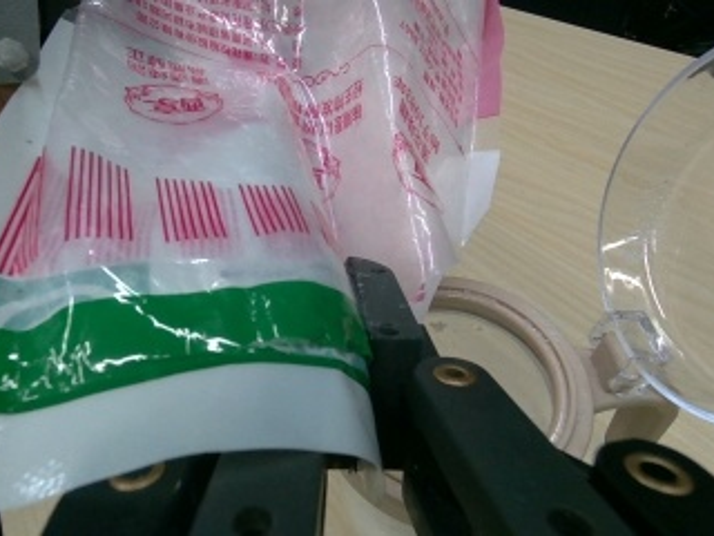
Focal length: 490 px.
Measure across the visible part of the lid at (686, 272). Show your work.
Physical size ~ 7.7 cm
Opposite edges: (686, 70), (686, 409)
Size in the image = 409 - 70 = 339 px
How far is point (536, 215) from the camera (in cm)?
31.2
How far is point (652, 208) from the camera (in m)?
0.13
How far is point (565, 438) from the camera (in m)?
0.13
